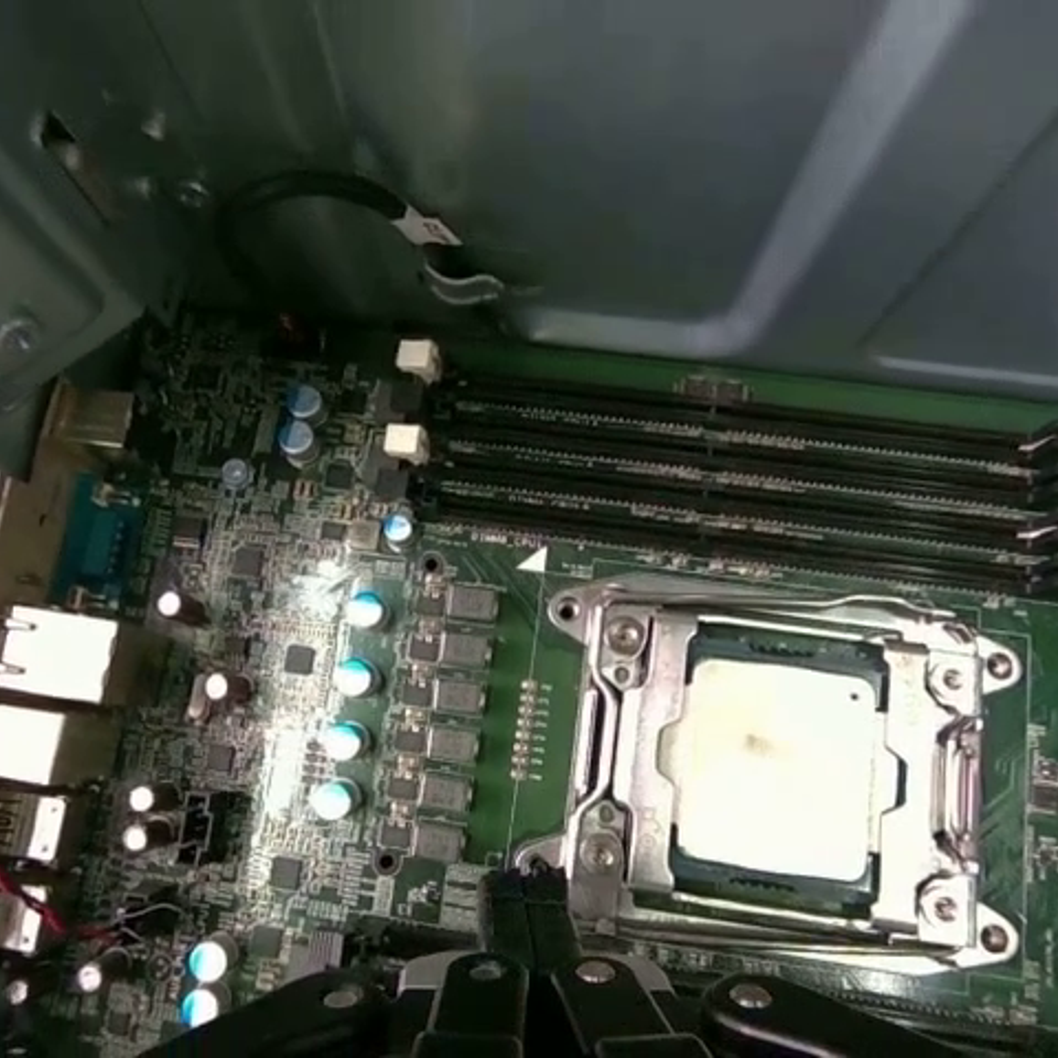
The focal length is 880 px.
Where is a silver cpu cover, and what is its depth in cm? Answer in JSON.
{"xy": [779, 748], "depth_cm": 18.1}
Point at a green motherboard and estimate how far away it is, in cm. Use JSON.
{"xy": [270, 545], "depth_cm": 20.5}
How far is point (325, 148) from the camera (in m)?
0.155
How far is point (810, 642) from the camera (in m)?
0.190
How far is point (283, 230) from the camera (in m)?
0.174
